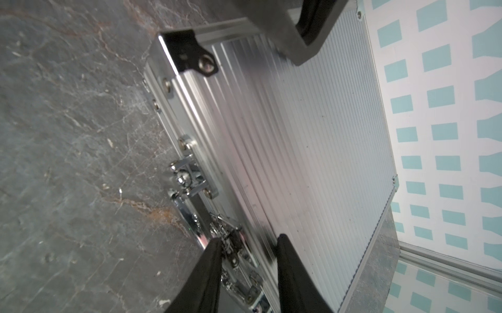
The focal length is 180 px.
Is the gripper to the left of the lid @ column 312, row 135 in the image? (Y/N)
Y
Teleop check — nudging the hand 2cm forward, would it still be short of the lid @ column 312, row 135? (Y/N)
Y
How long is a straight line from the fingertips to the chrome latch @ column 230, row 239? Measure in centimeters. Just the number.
1.1
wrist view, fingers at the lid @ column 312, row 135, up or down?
up
